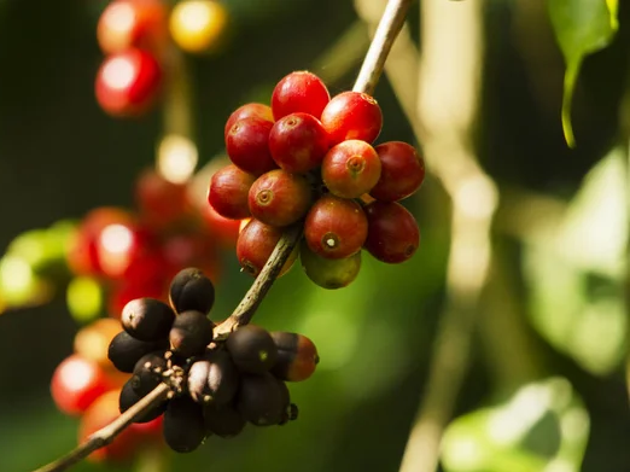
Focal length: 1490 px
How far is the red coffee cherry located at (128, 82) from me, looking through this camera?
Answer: 32.1 centimetres or so.
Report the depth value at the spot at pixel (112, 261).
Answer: 29.9 centimetres, roughly.
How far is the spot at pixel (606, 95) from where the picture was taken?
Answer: The spot at pixel (606, 95) sits about 32.6 centimetres away.
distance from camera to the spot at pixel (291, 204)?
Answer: 20.2 centimetres or so.
